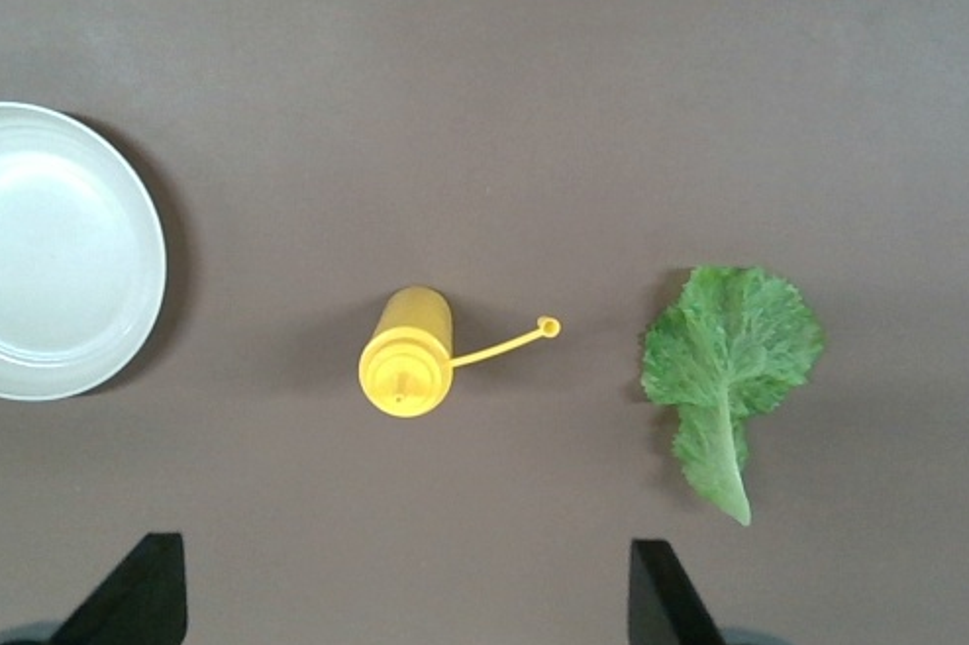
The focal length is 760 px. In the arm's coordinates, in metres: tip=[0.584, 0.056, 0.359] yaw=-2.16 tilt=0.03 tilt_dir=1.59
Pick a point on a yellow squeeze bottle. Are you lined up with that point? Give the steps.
Yellow squeeze bottle: pixel (408, 365)
Going straight down, the gripper lands at: (456, 297)
Error right in the image ≈ -0.019 m
Error up in the image ≈ -0.011 m
Image right, in the arm's axes = (cos(yaw), sin(yaw)) = (cos(-2.16), sin(-2.16)) = (-0.556, -0.831)
Image up, in the arm's axes = (-sin(yaw), cos(yaw)) = (0.831, -0.556)
Move = error right × image right + error up × image up = -0.019 × (-0.556, -0.831) + (-0.011) × (0.831, -0.556) = (0.001, 0.022) m
New position = tip + move = (0.584, 0.056) + (0.001, 0.022) = (0.585, 0.078) m
Length of the move = √(0.001² + 0.022²) = 0.022 m
Lined up (within 0.02 m)? 0.022 ≥ 0.02, so no
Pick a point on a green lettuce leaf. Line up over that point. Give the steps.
Green lettuce leaf: pixel (740, 340)
Going straight down, the gripper lands at: (456, 297)
Error right in the image ≈ 0.190 m
Error up in the image ≈ -0.028 m
Image right, in the arm's axes = (cos(yaw), sin(yaw)) = (cos(-2.16), sin(-2.16)) = (-0.556, -0.831)
Image up, in the arm's axes = (-sin(yaw), cos(yaw)) = (0.831, -0.556)
Move = error right × image right + error up × image up = 0.190 × (-0.556, -0.831) + (-0.028) × (0.831, -0.556) = (-0.129, -0.142) m
New position = tip + move = (0.584, 0.056) + (-0.129, -0.142) = (0.455, -0.086) m
Length of the move = √((-0.129)² + (-0.142)²) = 0.192 m
Lined up to begin with (within 0.02 m)? 0.192 ≥ 0.02, so no
